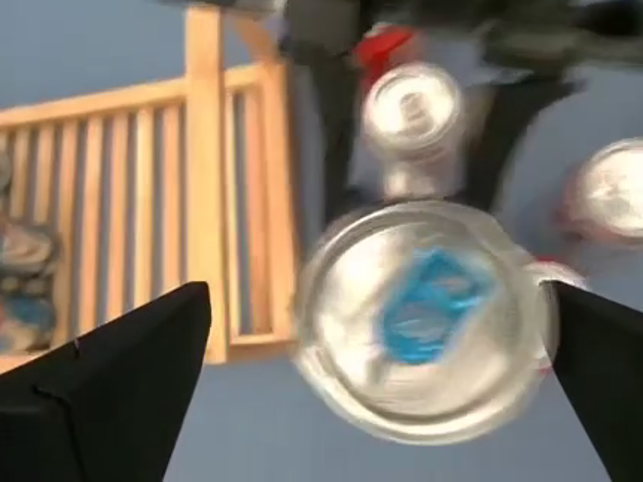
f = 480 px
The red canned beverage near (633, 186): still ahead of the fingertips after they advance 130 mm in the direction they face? Yes
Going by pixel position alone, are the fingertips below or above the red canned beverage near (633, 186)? Below
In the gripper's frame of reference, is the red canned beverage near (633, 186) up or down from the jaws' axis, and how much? Down 21 mm
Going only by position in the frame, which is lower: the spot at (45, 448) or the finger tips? The spot at (45, 448)
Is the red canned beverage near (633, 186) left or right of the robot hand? Right
